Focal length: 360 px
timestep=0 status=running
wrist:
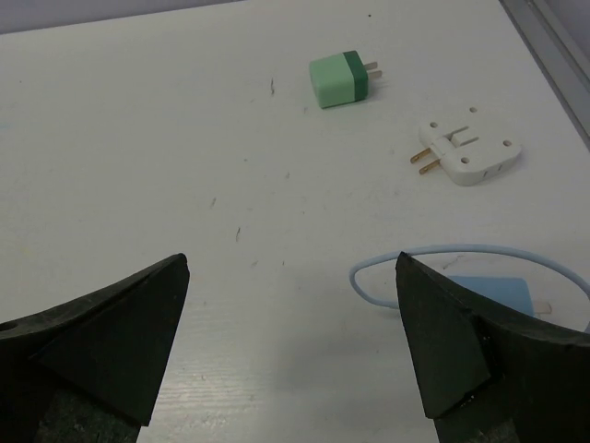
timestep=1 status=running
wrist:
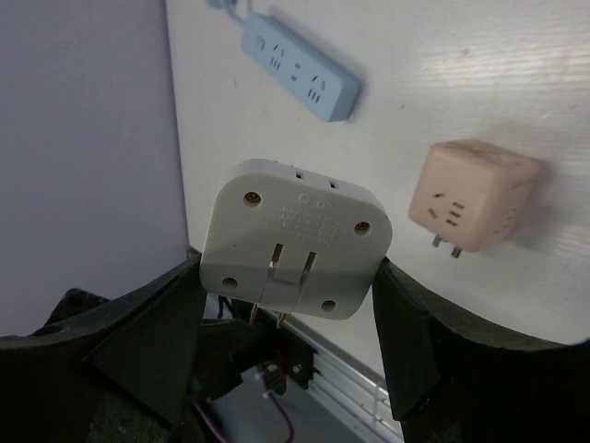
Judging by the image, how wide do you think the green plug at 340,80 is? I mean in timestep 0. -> around 4.8cm
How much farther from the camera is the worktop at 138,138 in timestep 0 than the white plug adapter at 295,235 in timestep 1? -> 20.5cm
